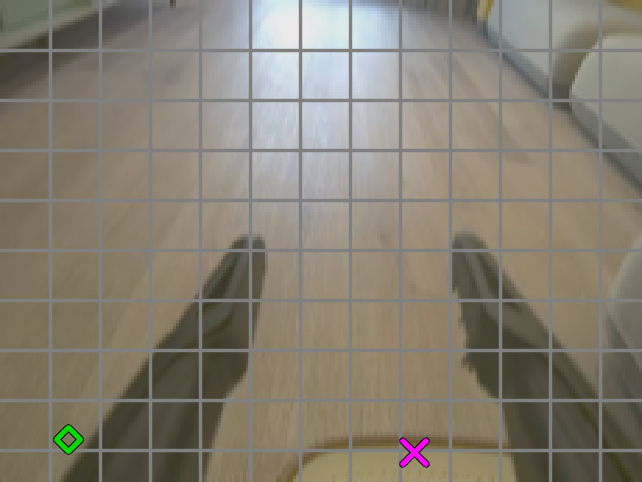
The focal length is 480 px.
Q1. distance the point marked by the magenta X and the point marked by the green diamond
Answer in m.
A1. 0.41 m

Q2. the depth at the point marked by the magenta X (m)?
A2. 0.47 m

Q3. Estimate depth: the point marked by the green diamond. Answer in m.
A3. 0.60 m

